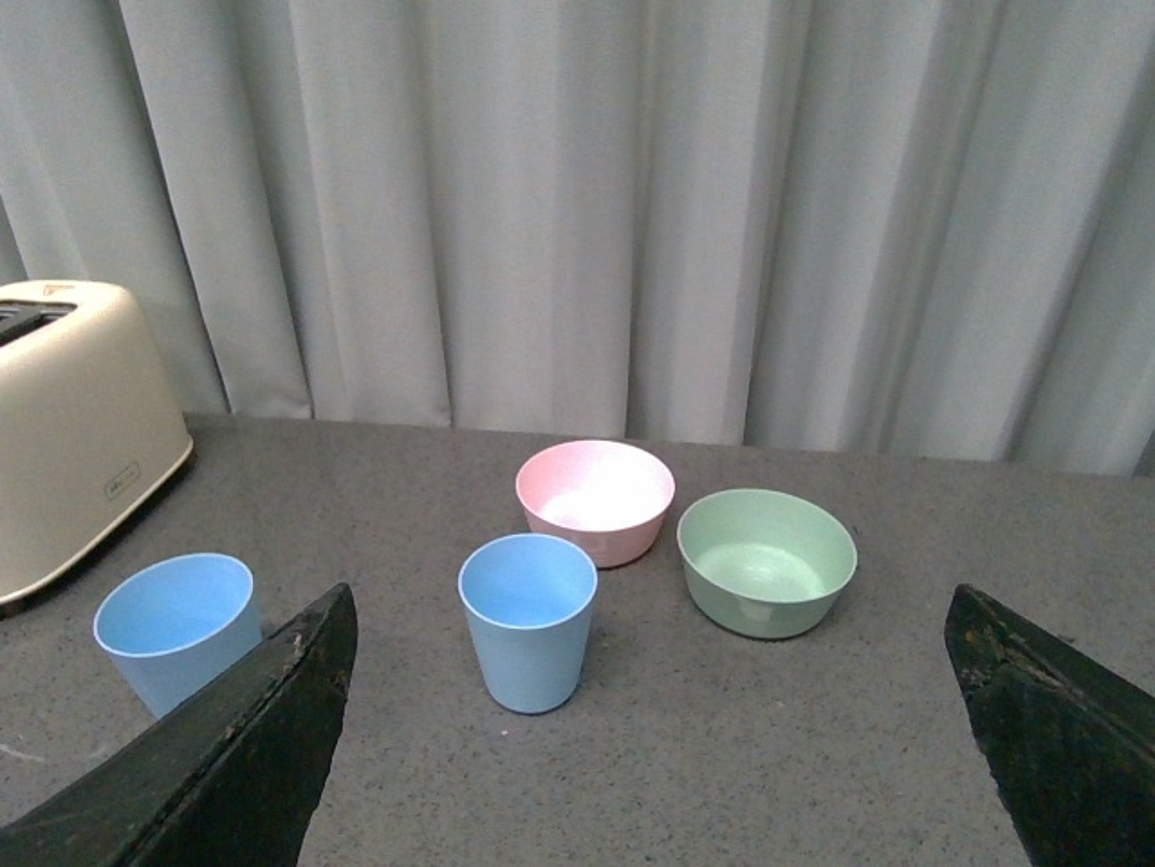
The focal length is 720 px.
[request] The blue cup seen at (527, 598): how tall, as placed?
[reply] About 82 millimetres.
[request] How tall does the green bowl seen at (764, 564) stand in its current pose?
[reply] About 48 millimetres.
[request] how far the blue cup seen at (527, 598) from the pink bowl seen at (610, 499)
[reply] About 169 millimetres.
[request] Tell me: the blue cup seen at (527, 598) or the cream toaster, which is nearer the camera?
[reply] The blue cup.
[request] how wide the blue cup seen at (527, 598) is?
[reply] About 64 millimetres.
